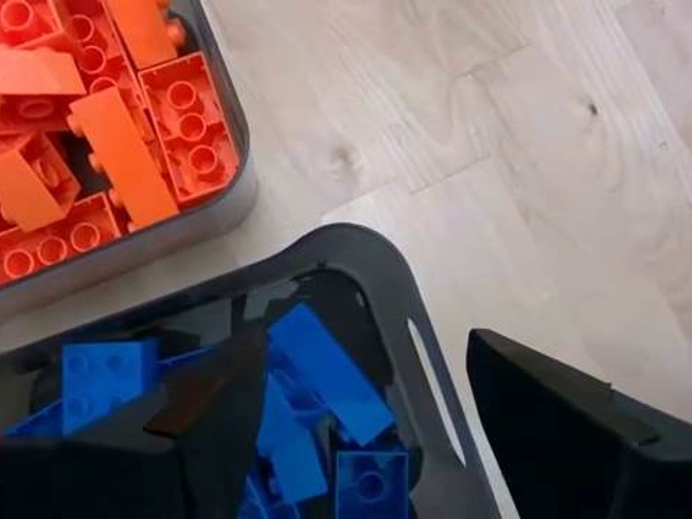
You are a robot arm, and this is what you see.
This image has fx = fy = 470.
1. Using the blue block seen at (300,336) as the anchor, which vertical direction in the image is the blue brick seen at (296,483)? Answer up or down.
down
2. Is the width of the blue block seen at (300,336) under 3.1 cm?
Yes
